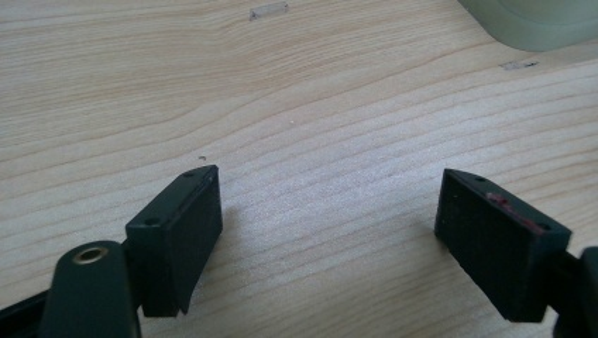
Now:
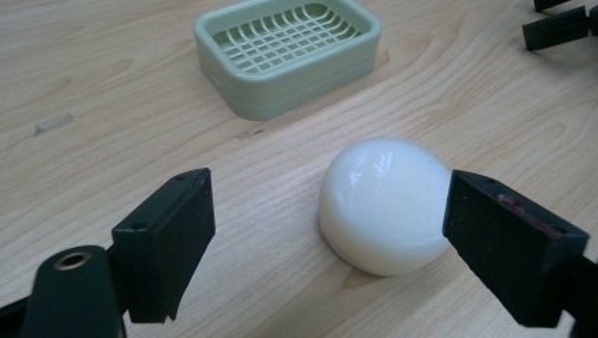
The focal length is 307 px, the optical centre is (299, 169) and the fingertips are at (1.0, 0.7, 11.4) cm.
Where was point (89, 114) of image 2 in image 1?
[307, 7]
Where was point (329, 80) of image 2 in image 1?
out of view
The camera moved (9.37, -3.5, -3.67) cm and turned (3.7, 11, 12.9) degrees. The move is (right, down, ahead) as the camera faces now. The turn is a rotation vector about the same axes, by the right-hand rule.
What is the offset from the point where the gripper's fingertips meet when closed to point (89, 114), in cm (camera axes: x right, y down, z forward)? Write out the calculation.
Same point in image 1: (307, 7)
Lens distortion: small
Corrected for the turn = (307, 7) rotated by (-3.7, -11, -12.9) degrees = (215, 37)
Parallax in x = 215 − 89 = 126 px
Pixels from centre = 215 − 299 = -84 px
Depth = (focal length × move right − pixels from centre × move ahead) / parallax = (307 × 9.37 − (-84) × (-3.67)) / 126 = (2876.59 − 308.28) / 126 = 2568.31 / 126 = 20.4 cm
Right of the camera ≈ -14.1 cm
Down from the camera ≈ -3.7 cm
From the fingertips = (right, down, depth) − fingertips = (-14.1, -3.7, 20.4) − (1.0, 0.7, 11.4) = (-15.1, -4.4, 9.0) cm
Would the fingertips close on that exact spot? no
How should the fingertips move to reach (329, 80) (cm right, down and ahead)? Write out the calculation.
Same point in image 1: out of view, so can't triangulate
Depth by eye ≈ 21.6 cm
Right of the camera = (x − centre x) × depth / focal length = (329 − 299) × 21.6 / 307 = 2.1 cm
Down from the camera = (y − centre y) × depth / focal length = (80 − 169) × 21.6 / 307 = -6.3 cm
From the fingertips = (right, down, depth) − fingertips = (2.1, -6.3, 21.6) − (1.0, 0.7, 11.4) = (1.1, -7.0, 10.2) cm
Would the fingertips close on that exact spot? no
